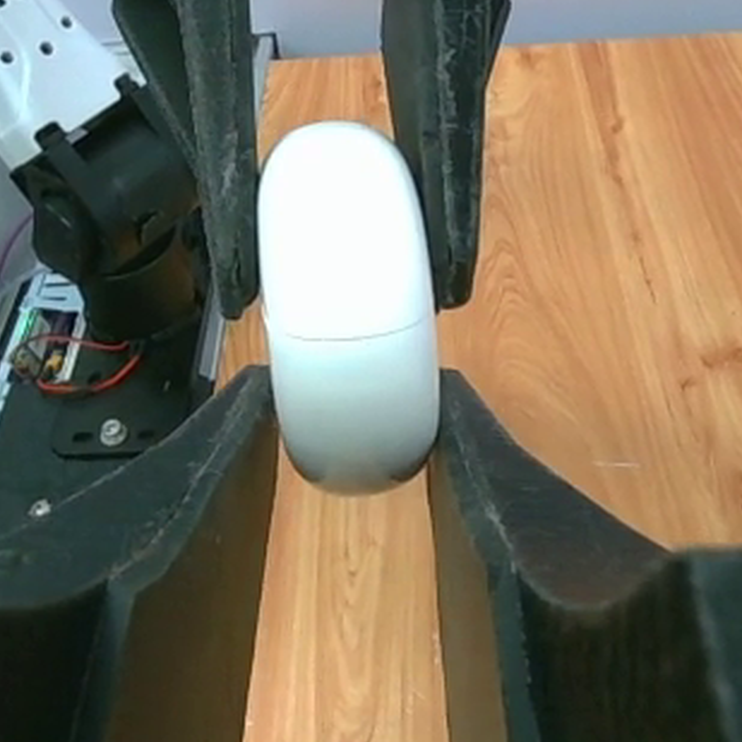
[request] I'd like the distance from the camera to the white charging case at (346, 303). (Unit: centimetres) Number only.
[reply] 10.5
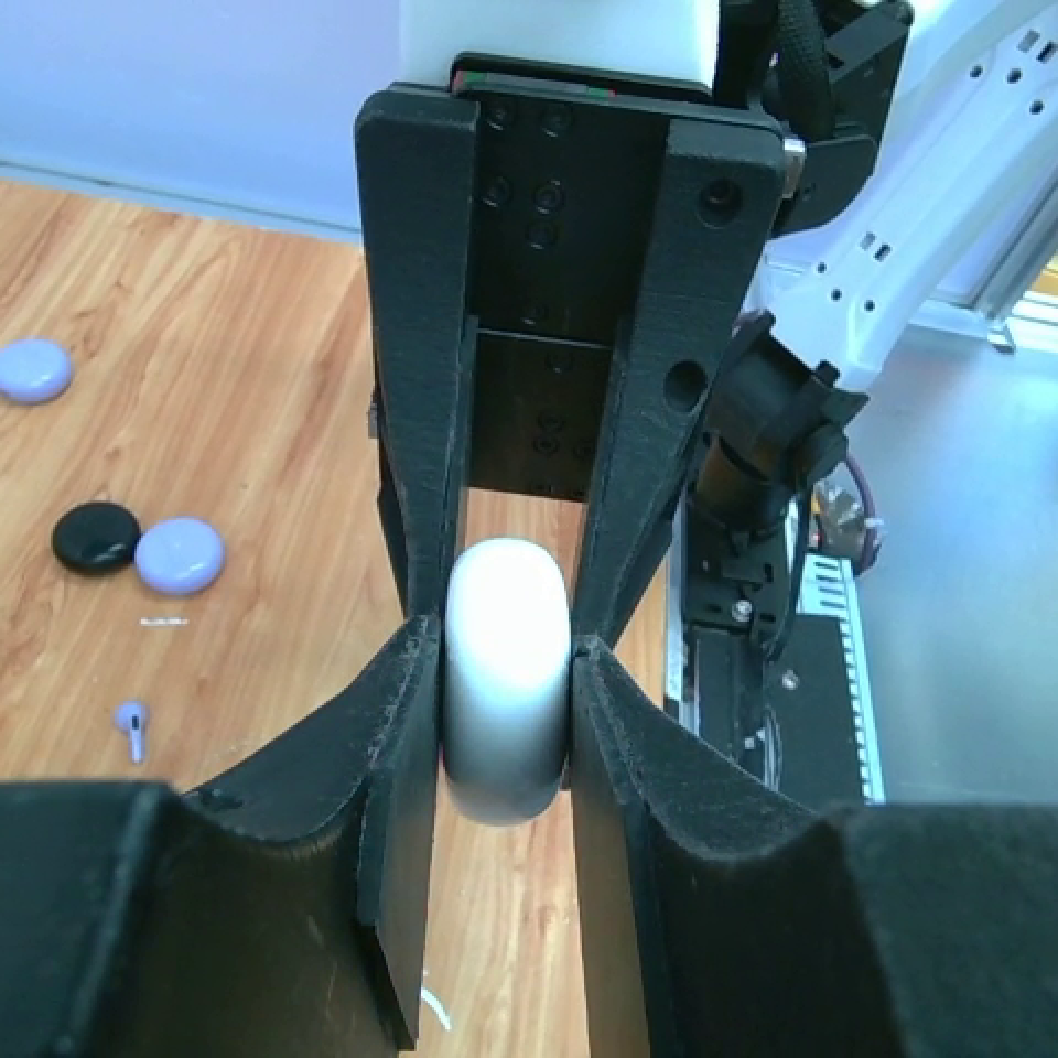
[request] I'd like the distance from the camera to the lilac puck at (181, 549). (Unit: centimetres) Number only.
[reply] 50.0
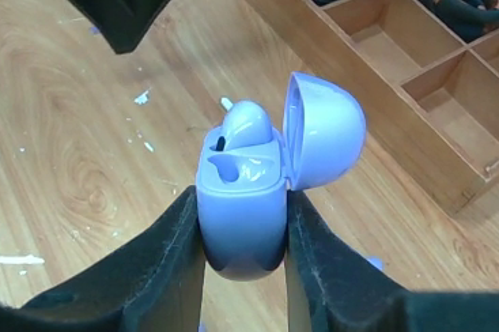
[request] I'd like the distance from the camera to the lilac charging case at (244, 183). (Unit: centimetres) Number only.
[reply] 11.5
